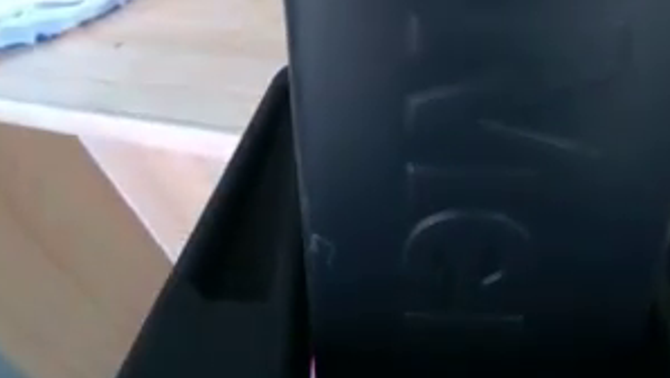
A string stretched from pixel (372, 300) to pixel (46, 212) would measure 1.29 meters.
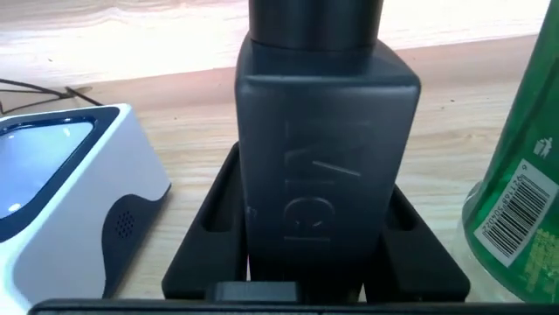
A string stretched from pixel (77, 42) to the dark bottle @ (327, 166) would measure 0.52 meters.
